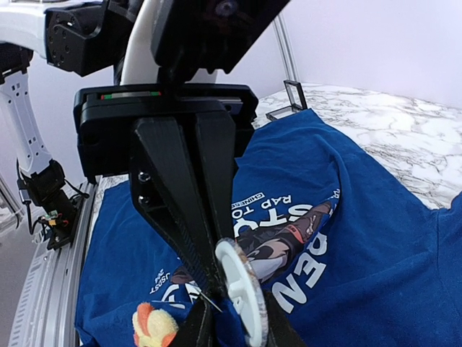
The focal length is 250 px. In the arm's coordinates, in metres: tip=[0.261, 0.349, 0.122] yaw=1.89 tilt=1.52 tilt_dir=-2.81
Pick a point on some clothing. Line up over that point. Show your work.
Clothing: at (362, 267)
Where the gripper would land: (235, 299)
Gap right in the picture: about 0.083 m
Gap up in the picture: about 0.061 m
Picture right, in the arm's axes = (cos(yaw), sin(yaw)) = (cos(1.89), sin(1.89)) = (-0.314, 0.949)
Picture up, in the arm's axes = (-sin(yaw), cos(yaw)) = (-0.949, -0.314)
Move = gap right * picture right + gap up * picture up = 0.083 * (-0.314, 0.949) + 0.061 * (-0.949, -0.314) = (-0.084, 0.060) m
Target = tip + move = (0.261, 0.349) + (-0.084, 0.060) = (0.177, 0.409) m
Length of the move = sqrt((-0.084)^2 + 0.060^2) = 0.103 m
Already lined up (within 0.02 m)? 0.103 >= 0.02, so no
